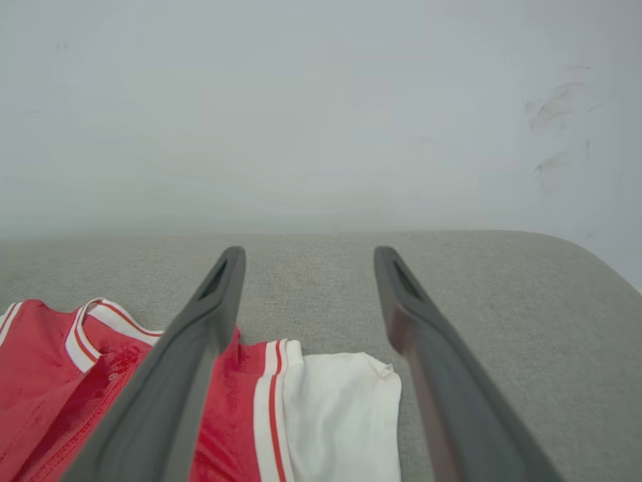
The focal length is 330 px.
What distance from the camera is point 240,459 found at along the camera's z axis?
0.583 ft

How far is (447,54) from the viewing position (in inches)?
17.76

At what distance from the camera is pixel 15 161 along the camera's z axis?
549mm

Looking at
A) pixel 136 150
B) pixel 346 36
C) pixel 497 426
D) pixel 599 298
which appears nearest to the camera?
pixel 497 426

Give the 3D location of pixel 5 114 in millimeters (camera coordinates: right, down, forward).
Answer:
(-536, -215, 503)

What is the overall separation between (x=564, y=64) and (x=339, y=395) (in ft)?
1.757

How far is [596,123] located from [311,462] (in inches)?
24.18

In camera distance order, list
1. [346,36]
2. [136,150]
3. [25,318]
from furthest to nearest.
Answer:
[136,150] > [346,36] > [25,318]

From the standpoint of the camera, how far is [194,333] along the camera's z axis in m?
0.075

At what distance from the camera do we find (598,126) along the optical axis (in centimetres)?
50.2

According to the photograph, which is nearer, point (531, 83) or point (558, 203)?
point (531, 83)

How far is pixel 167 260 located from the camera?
389 millimetres

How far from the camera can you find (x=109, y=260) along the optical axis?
15.61 inches

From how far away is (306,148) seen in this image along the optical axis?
527 mm

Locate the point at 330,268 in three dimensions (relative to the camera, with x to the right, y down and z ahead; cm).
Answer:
(1.0, 3.0, 36.2)

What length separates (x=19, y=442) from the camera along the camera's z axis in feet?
0.526

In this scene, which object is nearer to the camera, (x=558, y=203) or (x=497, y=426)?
(x=497, y=426)

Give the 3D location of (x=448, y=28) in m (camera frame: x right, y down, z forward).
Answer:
(0.171, -0.285, 0.434)

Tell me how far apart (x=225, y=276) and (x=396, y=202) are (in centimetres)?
51.9

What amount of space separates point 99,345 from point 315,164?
39.8 centimetres

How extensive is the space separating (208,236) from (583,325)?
1.405 ft

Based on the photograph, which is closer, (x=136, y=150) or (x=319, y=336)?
(x=319, y=336)

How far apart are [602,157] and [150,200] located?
0.780 metres
